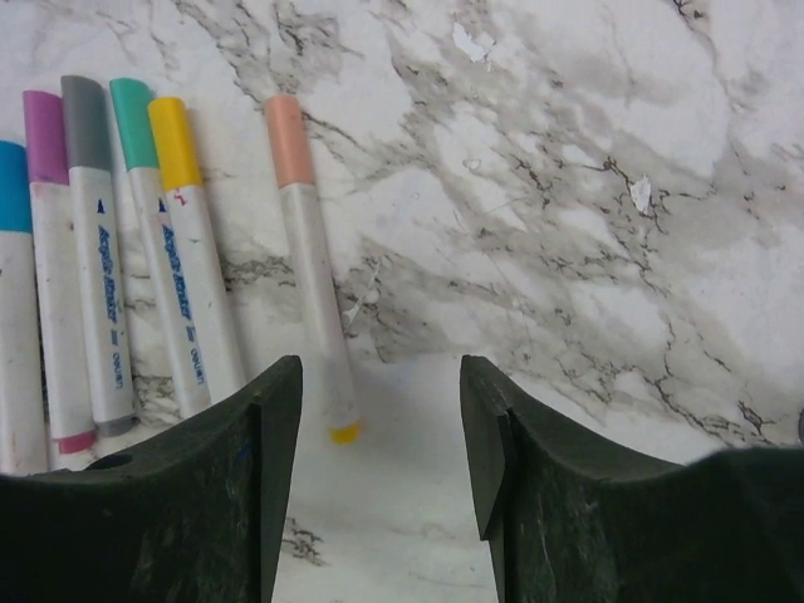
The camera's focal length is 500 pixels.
Query: Are the gripper and the orange-brown pen cap at pixel [283, 112] aligned to within 0.03 meters?
Result: No.
Query: How far forward until the jaws are level with the green cap at pixel [132, 97] in metres?
Result: I'd say 0.078 meters.
Query: Give the lateral move that would center the gripper on the green cap at pixel [132, 97]. (in metres)
Result: 0.083 meters left, more or less.
Query: Along the approach direction, how far is the orange-brown pen cap at pixel [283, 112] past the fingertips in metres?
Result: About 0.077 meters along the axis.
